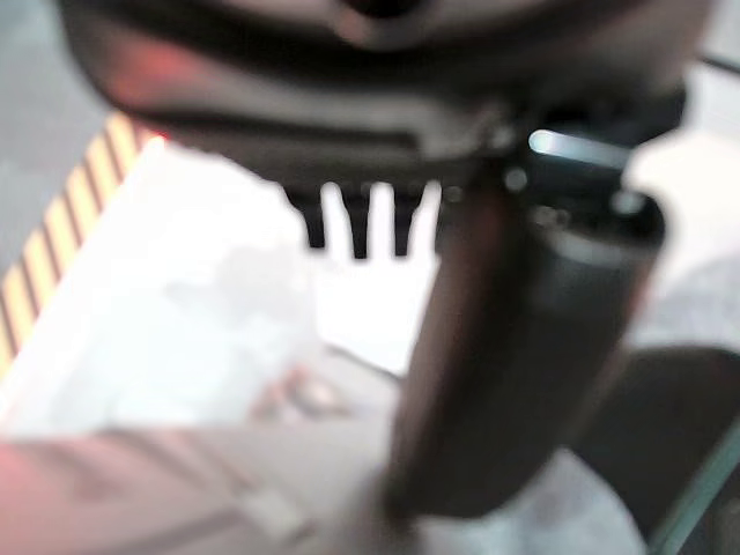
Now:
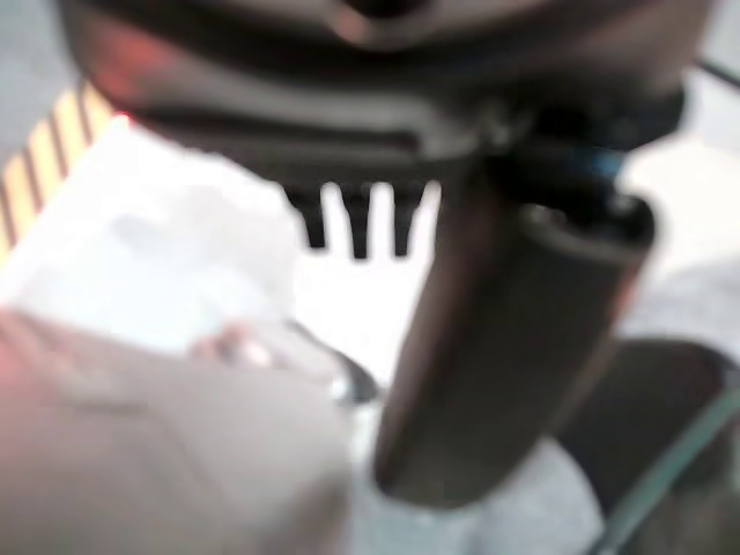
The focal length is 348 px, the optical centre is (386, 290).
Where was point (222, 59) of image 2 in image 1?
on the gripper
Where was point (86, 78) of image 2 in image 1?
on the gripper
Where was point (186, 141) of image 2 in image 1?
on the gripper
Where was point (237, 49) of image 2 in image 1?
on the gripper
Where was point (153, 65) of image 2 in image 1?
on the gripper
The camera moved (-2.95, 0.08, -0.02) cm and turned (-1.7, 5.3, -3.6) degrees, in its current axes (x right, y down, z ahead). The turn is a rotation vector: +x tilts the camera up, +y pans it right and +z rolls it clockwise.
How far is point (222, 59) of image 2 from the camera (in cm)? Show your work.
In image 1: it moves with the camera, so can't triangulate
Depth by eye ≈ 4.0 cm
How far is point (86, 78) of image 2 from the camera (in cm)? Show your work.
In image 1: it moves with the camera, so can't triangulate
Depth by eye ≈ 4.3 cm
